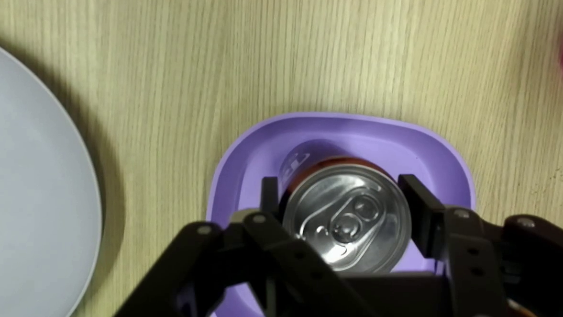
How far off is the surface at (191, 235) from whoever took this picture? I need it in inches.
4.4 inches
Could you estimate how far the surface at (462, 165) is from the camera? I need it in inches.
10.1 inches
How far into the scene is the surface at (446, 117), counting from the camera? I need it in inches.
10.5 inches
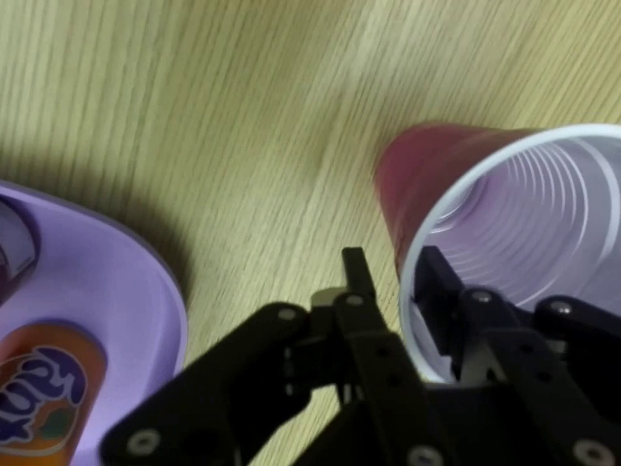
How far off is the surface at (459, 312) from whoever took this picture? I need it in inches.
5.0 inches
Could you estimate how far the surface at (108, 329) is from the camera? I need it in inches.
10.2 inches
How far into the scene is the surface at (517, 53), counting from the camera? I need it in inches.
9.1 inches
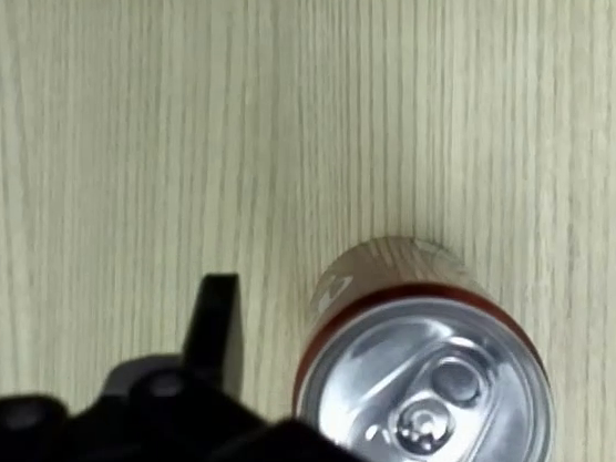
How far off is the surface at (573, 182) from whoever took this picture? I need it in inches.
10.9 inches
Could you estimate how far the surface at (576, 300) is from the camera? I need it in inches.
11.0 inches
How far into the scene is the surface at (543, 252), counting from the camera? I need it in inches.
10.9 inches
